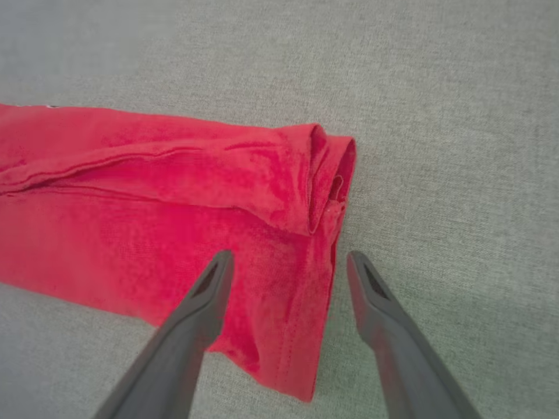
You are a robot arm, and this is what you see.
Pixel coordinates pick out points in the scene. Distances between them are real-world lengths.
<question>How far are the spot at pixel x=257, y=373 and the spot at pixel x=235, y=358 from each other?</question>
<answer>13 mm.</answer>
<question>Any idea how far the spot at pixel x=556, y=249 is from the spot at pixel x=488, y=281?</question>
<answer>37 mm.</answer>
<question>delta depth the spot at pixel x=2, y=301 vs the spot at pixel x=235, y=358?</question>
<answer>71 mm.</answer>
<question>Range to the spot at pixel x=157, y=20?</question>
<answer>257 mm.</answer>
